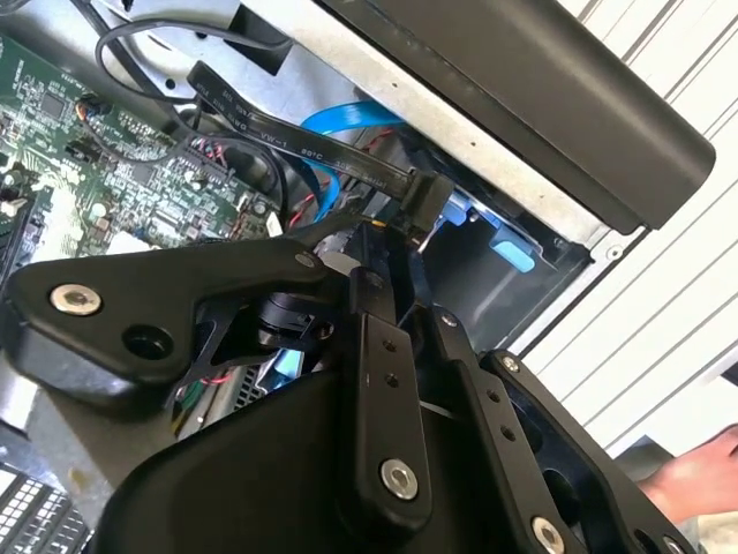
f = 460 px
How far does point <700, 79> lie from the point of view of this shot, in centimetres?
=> 27.9 cm
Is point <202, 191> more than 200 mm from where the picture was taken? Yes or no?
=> Yes
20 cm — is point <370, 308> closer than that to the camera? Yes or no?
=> Yes
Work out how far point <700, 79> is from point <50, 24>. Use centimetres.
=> 38.6 cm
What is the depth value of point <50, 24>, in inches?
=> 10.1 in
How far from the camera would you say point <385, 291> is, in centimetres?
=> 12.4 cm
